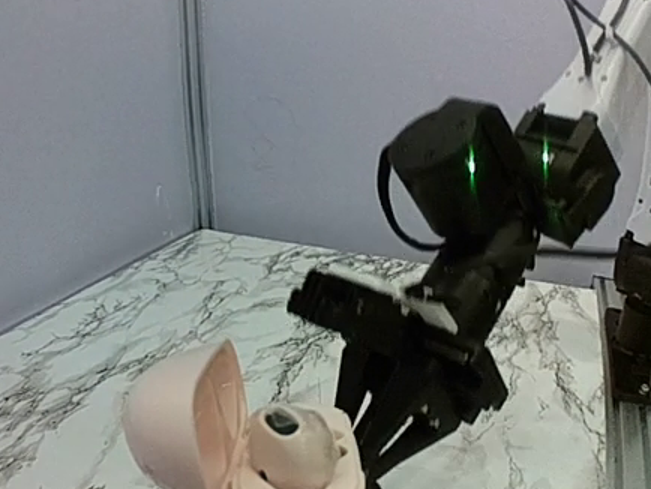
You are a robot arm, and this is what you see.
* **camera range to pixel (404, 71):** 0.749 meters
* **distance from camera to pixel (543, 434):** 0.412 meters
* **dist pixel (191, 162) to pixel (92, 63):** 0.305 meters
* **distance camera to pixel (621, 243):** 0.486 meters
